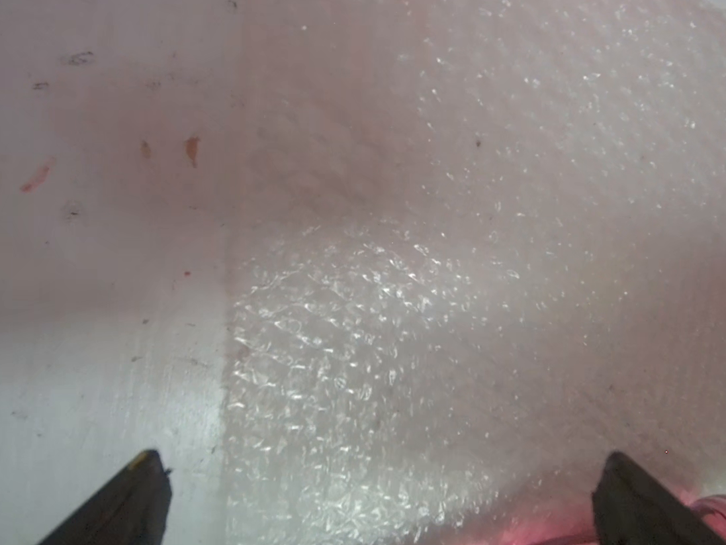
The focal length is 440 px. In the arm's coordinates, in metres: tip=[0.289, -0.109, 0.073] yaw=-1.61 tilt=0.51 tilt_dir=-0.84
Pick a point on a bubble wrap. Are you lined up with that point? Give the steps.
Bubble wrap: at (533, 167)
Spot straight below the gripper: (307, 363)
Error right in the picture ≈ 0.089 m
Error up in the picture ≈ 0.062 m
Picture right, in the arm's axes = (cos(yaw), sin(yaw)) = (cos(-1.61), sin(-1.61)) = (-0.039, -0.999)
Picture up, in the arm's axes = (-sin(yaw), cos(yaw)) = (0.999, -0.039)
Move = error right * picture right + error up * picture up = 0.089 * (-0.039, -0.999) + 0.062 * (0.999, -0.039) = (0.058, -0.091) m
Target = tip + move = (0.289, -0.109) + (0.058, -0.091) = (0.347, -0.200) m
Distance to move = sqrt(0.058^2 + (-0.091)^2) = 0.108 m
Lined up (within 0.02 m)? 0.108 >= 0.02, so no
